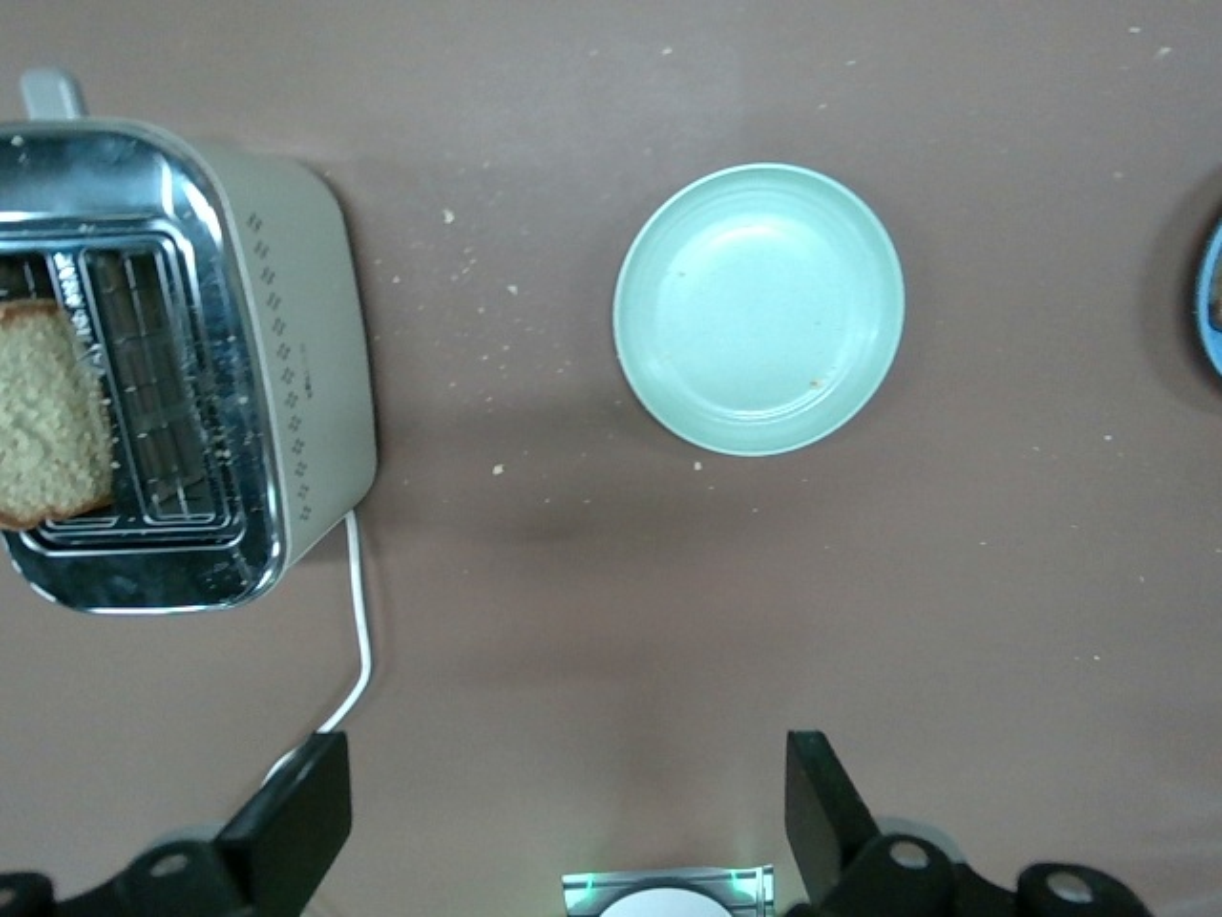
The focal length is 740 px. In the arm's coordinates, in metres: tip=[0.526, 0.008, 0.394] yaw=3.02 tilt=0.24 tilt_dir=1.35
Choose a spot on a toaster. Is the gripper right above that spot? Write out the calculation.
Toaster: pixel (289, 344)
Spot straight below the gripper: (613, 378)
Offset right in the image ≈ -0.171 m
Offset up in the image ≈ 0.051 m
Image right, in the arm's axes = (cos(yaw), sin(yaw)) = (cos(3.02), sin(3.02)) = (-0.993, 0.121)
Image up, in the arm's axes = (-sin(yaw), cos(yaw)) = (-0.121, -0.993)
Move = offset right × image right + offset up × image up = -0.171 × (-0.993, 0.121) + 0.051 × (-0.121, -0.993) = (0.164, -0.071) m
Goal = tip + move = (0.526, 0.008) + (0.164, -0.071) = (0.690, -0.063) m
Distance to move = √(0.164² + (-0.071)²) = 0.179 m
Lined up (within 0.02 m)? 0.179 ≥ 0.02, so no
